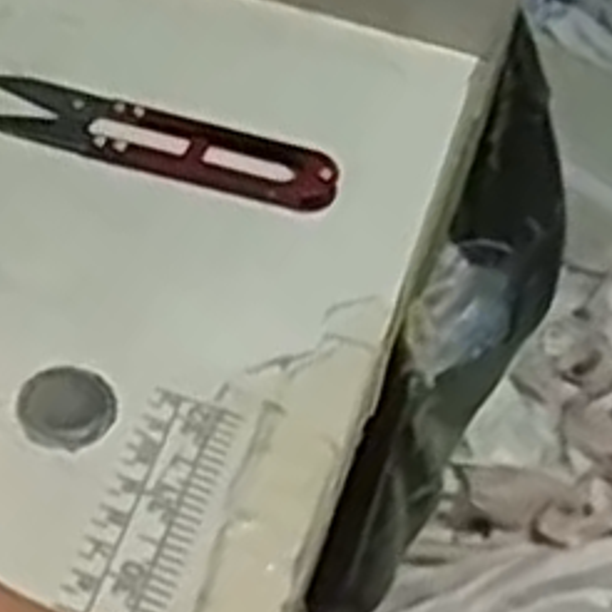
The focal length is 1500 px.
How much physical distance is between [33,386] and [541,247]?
228 millimetres

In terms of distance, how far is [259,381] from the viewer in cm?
42.6

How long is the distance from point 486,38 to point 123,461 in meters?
0.21

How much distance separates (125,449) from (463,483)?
0.45 metres

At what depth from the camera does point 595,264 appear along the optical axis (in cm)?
111.8

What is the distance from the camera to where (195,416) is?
41.5 cm

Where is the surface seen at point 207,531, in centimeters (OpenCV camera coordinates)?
(-2.6, 5.8, 39.4)

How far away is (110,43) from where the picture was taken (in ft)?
1.68

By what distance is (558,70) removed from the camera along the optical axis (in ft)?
5.80

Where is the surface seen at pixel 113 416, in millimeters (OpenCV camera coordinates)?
(-53, 30, 412)

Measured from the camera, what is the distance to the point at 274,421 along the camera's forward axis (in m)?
0.42

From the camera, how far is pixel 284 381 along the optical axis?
1.398 feet

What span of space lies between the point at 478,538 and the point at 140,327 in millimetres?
444

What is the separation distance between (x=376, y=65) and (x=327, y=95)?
0.085 feet

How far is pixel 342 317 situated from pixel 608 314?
21.77 inches

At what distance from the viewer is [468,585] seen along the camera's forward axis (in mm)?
815

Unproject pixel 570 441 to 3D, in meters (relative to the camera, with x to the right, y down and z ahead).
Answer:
(0.141, 0.072, 0.844)

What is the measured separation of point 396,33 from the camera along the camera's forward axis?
0.53 metres
